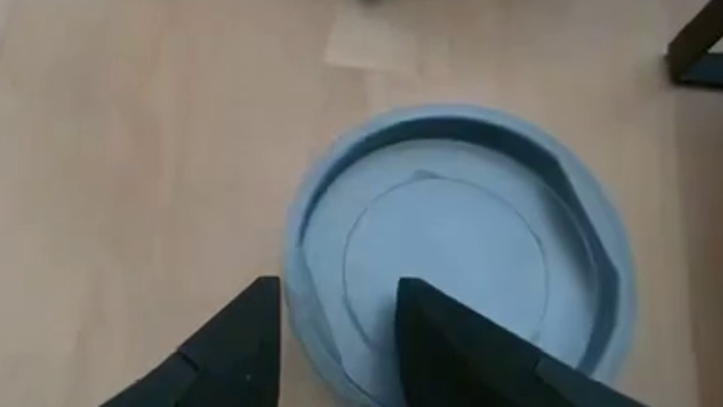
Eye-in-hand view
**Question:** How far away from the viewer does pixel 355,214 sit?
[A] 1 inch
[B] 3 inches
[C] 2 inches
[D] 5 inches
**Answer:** D

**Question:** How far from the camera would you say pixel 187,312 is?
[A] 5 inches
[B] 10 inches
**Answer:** A

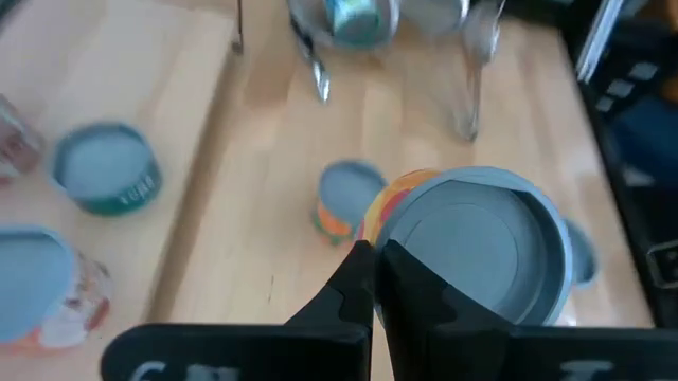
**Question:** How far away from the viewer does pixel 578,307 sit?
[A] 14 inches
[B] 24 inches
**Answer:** A

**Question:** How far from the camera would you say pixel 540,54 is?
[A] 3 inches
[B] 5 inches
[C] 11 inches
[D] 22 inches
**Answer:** D

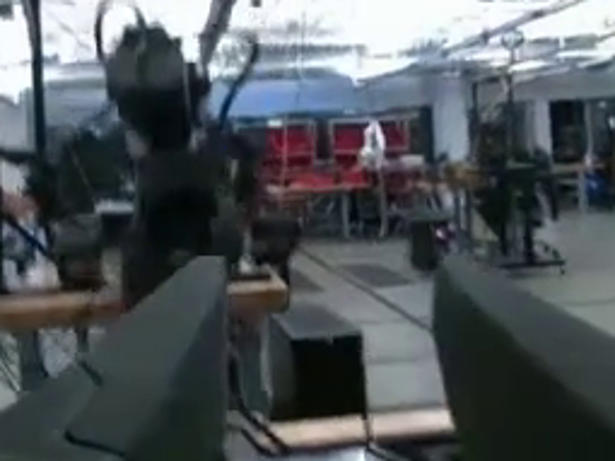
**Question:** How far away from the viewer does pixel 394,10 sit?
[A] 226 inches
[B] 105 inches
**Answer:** A

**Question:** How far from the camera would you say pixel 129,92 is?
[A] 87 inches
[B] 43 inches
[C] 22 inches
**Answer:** C

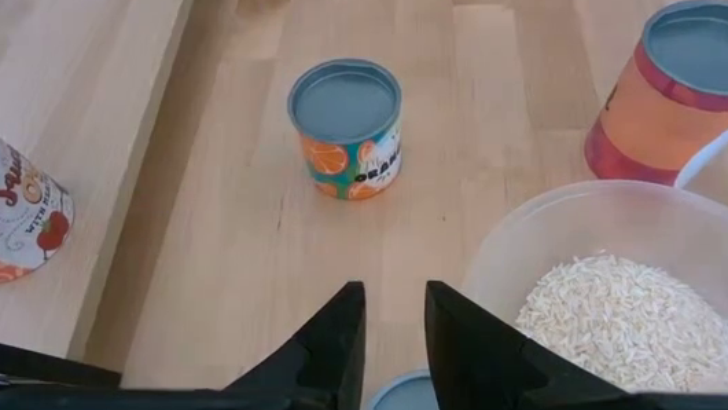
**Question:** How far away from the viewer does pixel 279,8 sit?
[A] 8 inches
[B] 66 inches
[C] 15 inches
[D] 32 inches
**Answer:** C

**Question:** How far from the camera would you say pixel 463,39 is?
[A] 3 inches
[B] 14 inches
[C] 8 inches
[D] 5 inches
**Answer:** B

